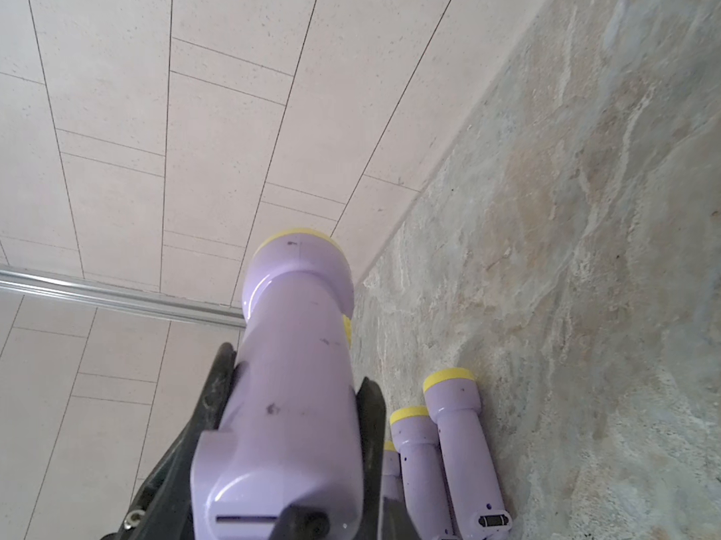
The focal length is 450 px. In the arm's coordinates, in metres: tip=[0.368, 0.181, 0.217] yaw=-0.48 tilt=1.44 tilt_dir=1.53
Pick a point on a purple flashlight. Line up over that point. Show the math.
Purple flashlight: pixel (452, 395)
Spot straight below the gripper: (339, 521)
Offset right in the image ≈ -0.214 m, after correcting for the viewing angle (in raw pixels, the point is right of the landing spot)
Offset up in the image ≈ 0.132 m
Image right, in the arm's axes = (cos(yaw), sin(yaw)) = (cos(-0.48), sin(-0.48)) = (0.887, -0.462)
Image up, in the arm's axes = (-sin(yaw), cos(yaw)) = (0.462, 0.887)
Move = offset right · image right + offset up · image up = -0.214 · (0.887, -0.462) + 0.132 · (0.462, 0.887) = (-0.129, 0.216) m
New position = tip + move = (0.368, 0.181) + (-0.129, 0.216) = (0.239, 0.397) m
Length of the move = √((-0.129)² + 0.216²) = 0.252 m
Already lined up (within 0.02 m)? 0.252 ≥ 0.02, so no
